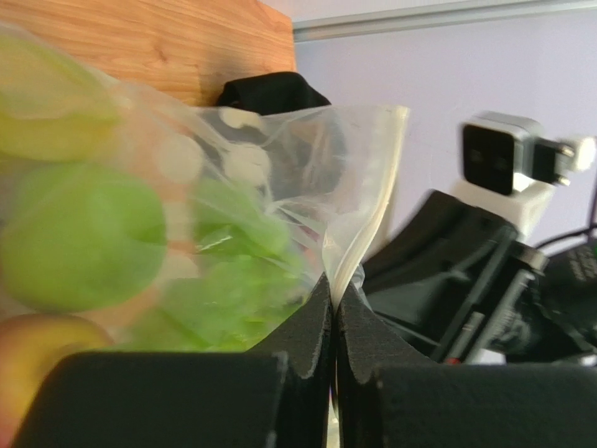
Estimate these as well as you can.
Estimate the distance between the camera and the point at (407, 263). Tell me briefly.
Roughly 205 millimeters from the viewpoint.
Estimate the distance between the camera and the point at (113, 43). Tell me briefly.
Roughly 310 millimeters from the viewpoint.
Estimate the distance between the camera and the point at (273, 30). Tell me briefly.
Roughly 616 millimeters from the viewpoint.
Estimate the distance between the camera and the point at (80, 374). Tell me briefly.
Roughly 35 millimeters from the viewpoint.
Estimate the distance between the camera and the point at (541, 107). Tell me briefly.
Roughly 672 millimeters from the viewpoint.
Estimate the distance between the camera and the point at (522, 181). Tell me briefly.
Roughly 220 millimeters from the viewpoint.
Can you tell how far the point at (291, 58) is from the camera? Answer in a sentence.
It's 690 millimeters away.
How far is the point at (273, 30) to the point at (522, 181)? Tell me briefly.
Approximately 506 millimeters.
